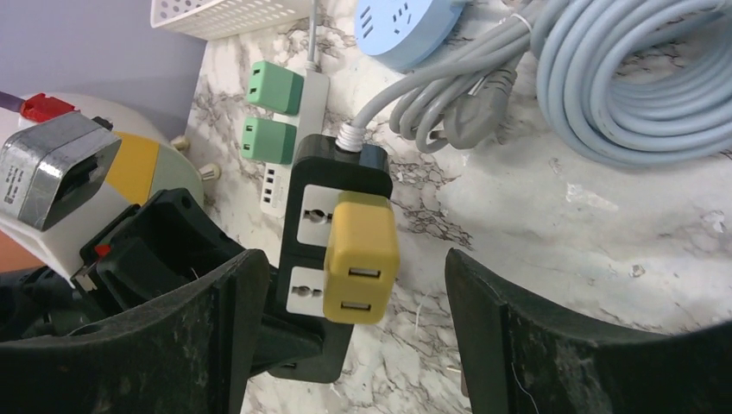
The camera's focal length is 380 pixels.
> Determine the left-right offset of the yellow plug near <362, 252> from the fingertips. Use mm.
Right by 3 mm
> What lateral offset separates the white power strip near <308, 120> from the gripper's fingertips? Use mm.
Left by 57 mm
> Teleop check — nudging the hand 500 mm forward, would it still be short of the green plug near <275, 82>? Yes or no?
No
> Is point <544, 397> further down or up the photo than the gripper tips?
Down
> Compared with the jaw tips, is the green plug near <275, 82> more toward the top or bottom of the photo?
Top
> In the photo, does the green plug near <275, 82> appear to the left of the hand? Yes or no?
Yes
